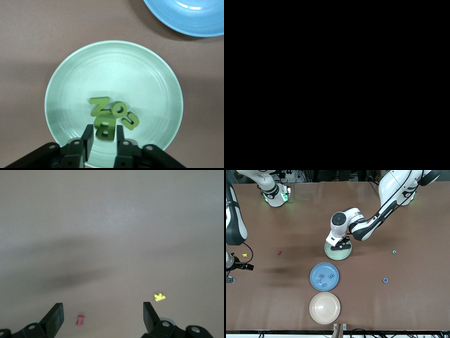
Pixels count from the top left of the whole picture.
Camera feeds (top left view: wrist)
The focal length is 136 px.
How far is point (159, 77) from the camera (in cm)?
19.8
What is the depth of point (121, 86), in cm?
20.7
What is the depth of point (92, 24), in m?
0.19
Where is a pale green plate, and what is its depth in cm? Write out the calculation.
Location: (70, 87)
Endpoints: (47, 124), (177, 80)
Apparent span = sqrt((177 - 47)^2 + (124 - 80)^2) = 137 px
Physical span: about 19.4 cm
Distance = focal length * physical span / apparent span = 136 * 19.4 / 137 = 19.3 cm
